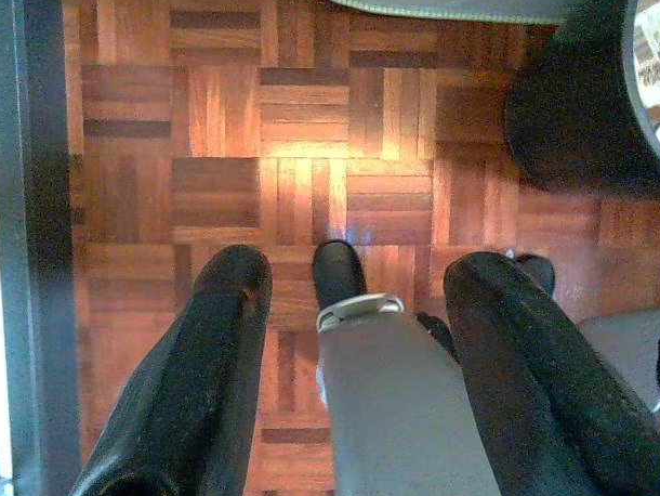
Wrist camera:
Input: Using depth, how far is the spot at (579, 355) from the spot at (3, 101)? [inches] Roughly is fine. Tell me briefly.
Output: The 3D distance between the spot at (579, 355) and the spot at (3, 101) comes to 26 inches.
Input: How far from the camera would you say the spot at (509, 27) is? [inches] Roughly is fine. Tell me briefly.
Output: Relative to the camera, the spot at (509, 27) sits at a depth of 25 inches.
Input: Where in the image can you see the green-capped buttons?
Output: No green-capped buttons in view, so I can't say.
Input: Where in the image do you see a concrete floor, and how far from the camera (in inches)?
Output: I can't find the concrete floor in this picture.
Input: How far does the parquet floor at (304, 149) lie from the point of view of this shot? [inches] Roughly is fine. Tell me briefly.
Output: The distance between the lens and the parquet floor at (304, 149) is 25 inches.
